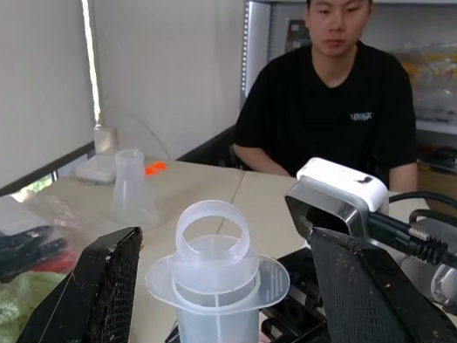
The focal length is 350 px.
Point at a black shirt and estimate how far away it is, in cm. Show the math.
Pixel: (357, 124)
Edges: (241, 110), (412, 108)
Span in the image = √((412 - 241)² + (110 - 108)²) = 171 px
Physical span ≈ 48.5 cm
Distance = focal length × physical span / span in the image = 350 × 48.5 / 171 = 99.3 cm
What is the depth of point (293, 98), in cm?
102.1
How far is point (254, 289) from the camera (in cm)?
14.0
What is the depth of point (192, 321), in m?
0.144
